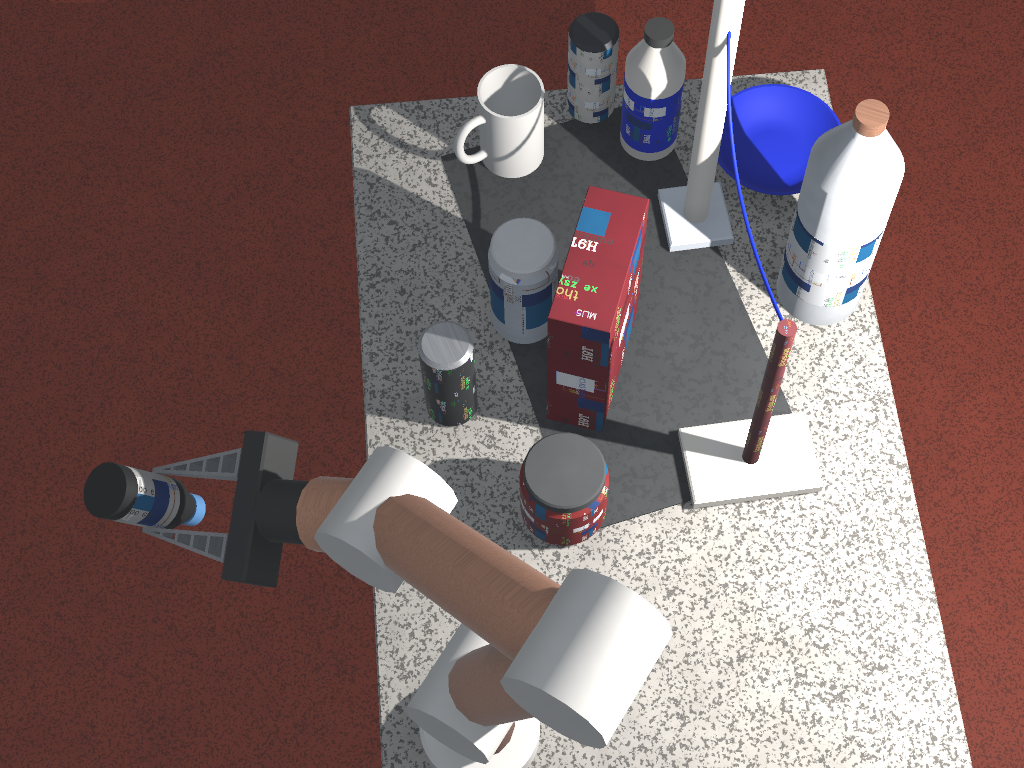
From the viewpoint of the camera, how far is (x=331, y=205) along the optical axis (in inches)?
101.77

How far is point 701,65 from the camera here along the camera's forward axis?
269.7cm

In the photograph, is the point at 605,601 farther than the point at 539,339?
No

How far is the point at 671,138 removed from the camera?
176.4 cm

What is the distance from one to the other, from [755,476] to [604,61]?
18.37 inches

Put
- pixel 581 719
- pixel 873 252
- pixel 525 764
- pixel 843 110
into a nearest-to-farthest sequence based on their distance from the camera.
pixel 581 719 → pixel 525 764 → pixel 873 252 → pixel 843 110

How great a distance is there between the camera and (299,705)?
222.2 cm

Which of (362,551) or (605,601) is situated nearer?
(605,601)

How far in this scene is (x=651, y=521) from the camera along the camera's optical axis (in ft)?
5.239

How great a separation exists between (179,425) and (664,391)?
3.279ft

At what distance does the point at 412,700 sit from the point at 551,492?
25.4 centimetres

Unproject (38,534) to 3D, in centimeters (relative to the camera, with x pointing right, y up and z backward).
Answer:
(-68.3, -21.7, -234.1)

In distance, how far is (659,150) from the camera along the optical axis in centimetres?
177.0

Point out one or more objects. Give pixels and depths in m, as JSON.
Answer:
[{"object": "can", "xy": [592, 67], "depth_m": 1.713}]

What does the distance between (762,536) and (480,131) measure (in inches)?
20.75

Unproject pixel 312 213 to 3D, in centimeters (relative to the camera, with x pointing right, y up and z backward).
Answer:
(-31.7, 27.1, -257.9)

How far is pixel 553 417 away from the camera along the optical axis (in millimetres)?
1639

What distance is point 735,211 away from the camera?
1756 mm
